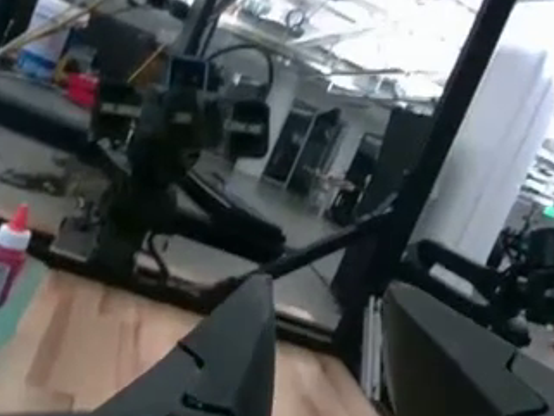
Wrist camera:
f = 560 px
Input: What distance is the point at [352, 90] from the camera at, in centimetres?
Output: Close to 436 centimetres.
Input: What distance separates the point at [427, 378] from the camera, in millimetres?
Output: About 81 millimetres from the camera.
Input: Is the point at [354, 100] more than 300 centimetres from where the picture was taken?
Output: Yes
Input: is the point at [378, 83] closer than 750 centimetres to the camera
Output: Yes
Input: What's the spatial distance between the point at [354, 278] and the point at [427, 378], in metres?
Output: Approximately 0.70 metres.
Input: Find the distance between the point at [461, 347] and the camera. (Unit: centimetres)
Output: Roughly 8 centimetres from the viewpoint.
